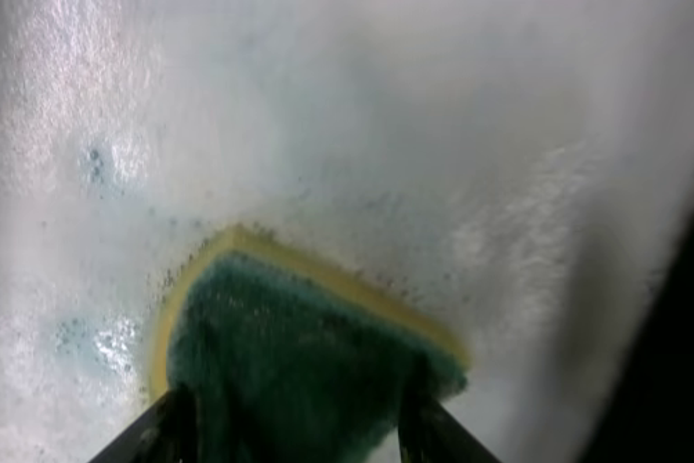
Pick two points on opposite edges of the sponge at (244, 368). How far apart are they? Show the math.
Real size ≈ 5.8 cm
Endpoints: (159, 322), (378, 442)
Apparent size = √((378 - 159)² + (442 - 322)²) = 250 px
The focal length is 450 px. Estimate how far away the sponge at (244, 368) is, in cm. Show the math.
Depth = focal length × real size / apparent size = 450 × 5.8 / 250 = 10.4 cm
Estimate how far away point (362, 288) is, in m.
0.101
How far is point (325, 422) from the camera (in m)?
0.101
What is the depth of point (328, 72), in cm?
9.3
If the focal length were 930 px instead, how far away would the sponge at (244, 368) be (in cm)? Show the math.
Depth = focal length × real size / apparent size = 930 × 5.8 / 250 = 21.6 cm
